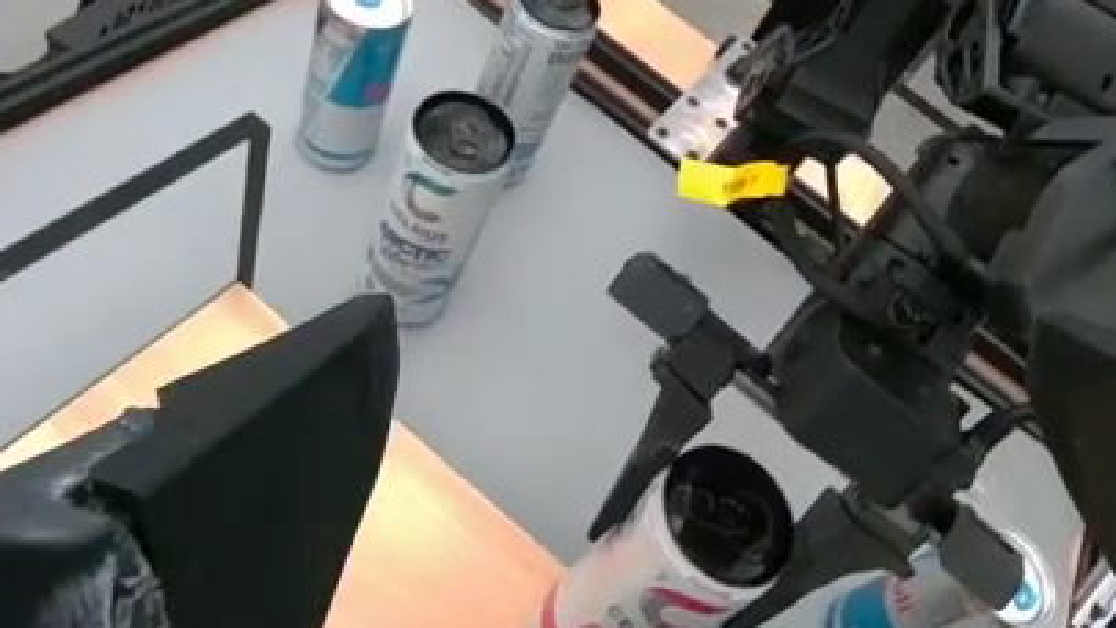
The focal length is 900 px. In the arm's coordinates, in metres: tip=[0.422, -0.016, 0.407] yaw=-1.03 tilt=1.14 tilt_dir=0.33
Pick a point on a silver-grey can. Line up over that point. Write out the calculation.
Silver-grey can: pixel (456, 158)
Spot straight below the gripper: below the image
Gap right in the image ~ 0.005 m
Gap up in the image ~ 0.256 m
Image right, in the arm's axes = (cos(yaw), sin(yaw)) = (cos(-1.03), sin(-1.03)) = (0.515, -0.857)
Image up, in the arm's axes = (-sin(yaw), cos(yaw)) = (0.857, 0.515)
Move = gap right * image right + gap up * image up = 0.005 * (0.515, -0.857) + 0.256 * (0.857, 0.515) = (0.222, 0.128) m
New position = tip + move = (0.422, -0.016) + (0.222, 0.128) = (0.644, 0.112) m
Length of the move = sqrt(0.222**2 + 0.128**2) = 0.256 m
Lined up to begin with (within 0.02 m)? 0.256 >= 0.02, so no
